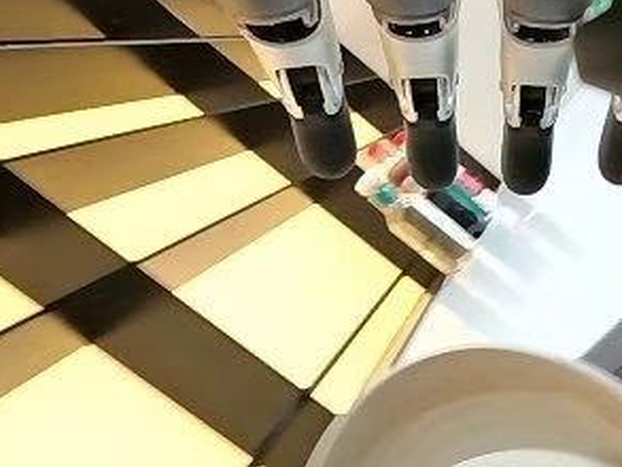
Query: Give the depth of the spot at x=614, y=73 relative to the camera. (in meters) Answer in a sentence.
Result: The estimated depth of the spot at x=614, y=73 from the camera is 0.059 m.
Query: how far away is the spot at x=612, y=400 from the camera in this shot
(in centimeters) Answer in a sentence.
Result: Relative to the camera, the spot at x=612, y=400 sits at a depth of 20.0 cm.
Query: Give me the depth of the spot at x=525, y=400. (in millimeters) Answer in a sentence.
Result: From where the picture was taken, the spot at x=525, y=400 is about 228 mm away.
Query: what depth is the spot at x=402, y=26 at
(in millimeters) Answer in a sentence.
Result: From the viewpoint of this photo, the spot at x=402, y=26 is 154 mm away.
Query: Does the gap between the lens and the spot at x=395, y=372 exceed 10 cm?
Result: Yes.
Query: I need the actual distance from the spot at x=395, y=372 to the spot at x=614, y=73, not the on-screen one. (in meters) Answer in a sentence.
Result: The direct distance between the spot at x=395, y=372 and the spot at x=614, y=73 works out to 0.202 m.
